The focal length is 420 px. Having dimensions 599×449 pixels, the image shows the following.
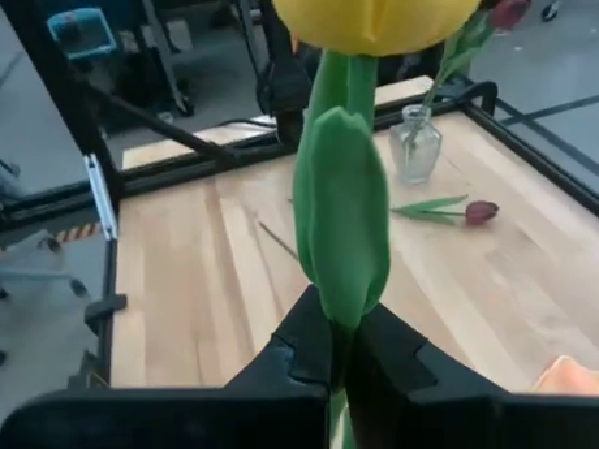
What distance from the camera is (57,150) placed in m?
2.745

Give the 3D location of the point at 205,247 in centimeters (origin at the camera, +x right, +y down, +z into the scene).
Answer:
(-15.4, 3.8, 68.4)

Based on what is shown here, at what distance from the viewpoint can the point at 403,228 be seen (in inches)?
25.94

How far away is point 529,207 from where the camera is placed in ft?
2.154

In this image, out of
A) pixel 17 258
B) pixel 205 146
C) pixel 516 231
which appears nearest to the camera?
pixel 516 231

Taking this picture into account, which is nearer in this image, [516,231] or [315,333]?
[315,333]

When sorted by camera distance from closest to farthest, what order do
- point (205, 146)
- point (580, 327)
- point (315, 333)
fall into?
point (315, 333) < point (580, 327) < point (205, 146)

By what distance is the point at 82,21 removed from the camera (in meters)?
2.329

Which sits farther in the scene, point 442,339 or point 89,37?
point 89,37

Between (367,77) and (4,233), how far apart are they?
917 mm

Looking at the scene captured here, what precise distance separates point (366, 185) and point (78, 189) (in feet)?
2.849

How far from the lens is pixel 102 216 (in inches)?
28.69

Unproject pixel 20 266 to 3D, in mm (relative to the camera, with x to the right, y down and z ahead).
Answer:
(-1250, 187, 1865)

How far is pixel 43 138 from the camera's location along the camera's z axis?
9.510 feet

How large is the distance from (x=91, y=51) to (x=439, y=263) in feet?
8.349

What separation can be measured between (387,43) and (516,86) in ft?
10.142

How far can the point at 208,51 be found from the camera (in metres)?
3.065

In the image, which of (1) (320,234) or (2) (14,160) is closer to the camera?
(1) (320,234)

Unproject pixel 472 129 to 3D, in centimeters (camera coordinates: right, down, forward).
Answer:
(34.6, -19.1, 84.2)

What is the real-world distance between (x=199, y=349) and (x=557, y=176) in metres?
0.618

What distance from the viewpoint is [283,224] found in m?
0.702

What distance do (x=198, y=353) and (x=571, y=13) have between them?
13.915ft

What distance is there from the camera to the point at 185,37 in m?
3.182
